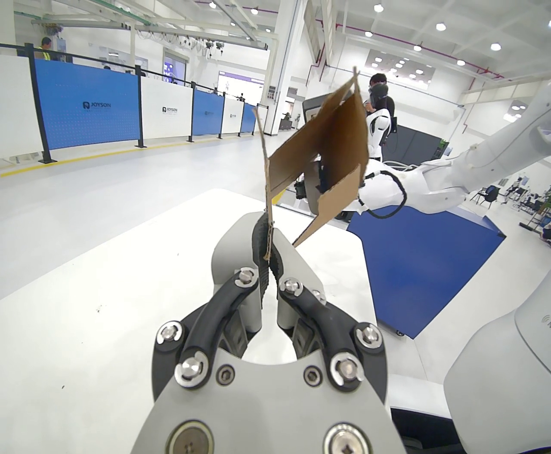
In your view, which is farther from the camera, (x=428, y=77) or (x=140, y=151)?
(x=428, y=77)

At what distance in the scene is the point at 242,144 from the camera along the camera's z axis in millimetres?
5481

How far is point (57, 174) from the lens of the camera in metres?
2.005

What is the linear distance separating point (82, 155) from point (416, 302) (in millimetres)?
3815

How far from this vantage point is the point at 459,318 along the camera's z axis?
1610mm

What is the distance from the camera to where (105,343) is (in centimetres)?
27.0

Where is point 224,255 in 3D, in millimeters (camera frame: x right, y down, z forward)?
(-23, 12, 107)

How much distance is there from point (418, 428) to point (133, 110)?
13.818 ft

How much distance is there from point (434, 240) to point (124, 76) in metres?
3.888

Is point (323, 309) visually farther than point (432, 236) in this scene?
No

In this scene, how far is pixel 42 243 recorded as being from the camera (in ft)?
4.068

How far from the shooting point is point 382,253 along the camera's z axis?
112.7cm

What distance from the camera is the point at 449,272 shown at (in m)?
0.972

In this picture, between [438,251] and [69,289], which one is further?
[438,251]

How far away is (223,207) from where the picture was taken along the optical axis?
69.8 cm

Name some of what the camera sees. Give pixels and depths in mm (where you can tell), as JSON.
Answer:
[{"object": "carton", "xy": [327, 142]}, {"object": "blue cabinet", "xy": [422, 258], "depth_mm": 1024}]

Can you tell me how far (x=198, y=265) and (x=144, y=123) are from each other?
3795 mm

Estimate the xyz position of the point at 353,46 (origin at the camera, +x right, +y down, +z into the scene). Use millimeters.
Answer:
(2645, -5822, 6053)
